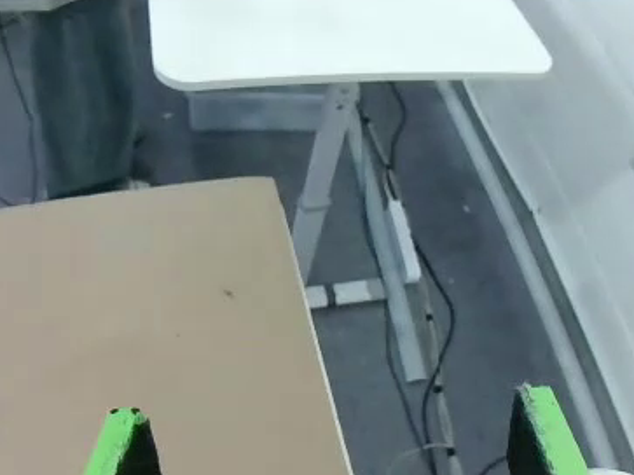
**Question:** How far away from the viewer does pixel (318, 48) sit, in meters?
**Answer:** ~0.856 m

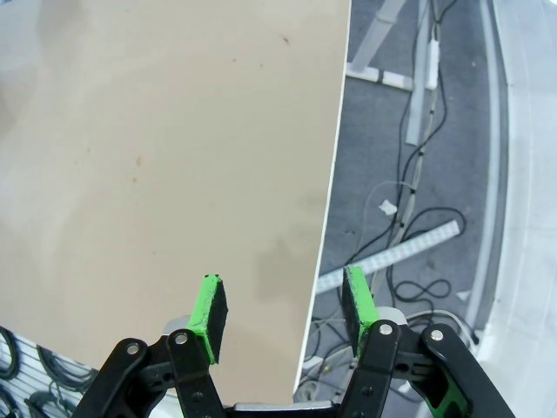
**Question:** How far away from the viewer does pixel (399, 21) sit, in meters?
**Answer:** ~1.228 m

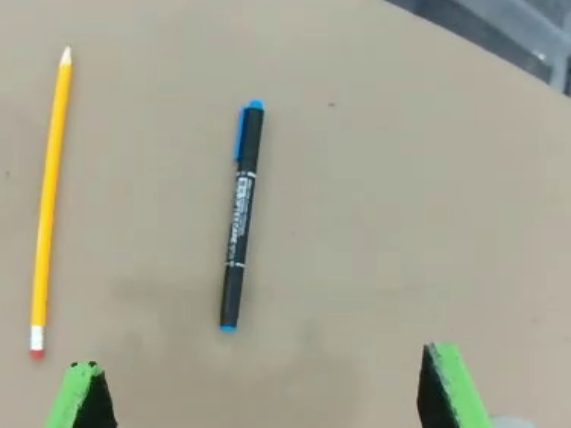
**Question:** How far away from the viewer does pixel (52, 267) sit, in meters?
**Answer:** ~0.276 m

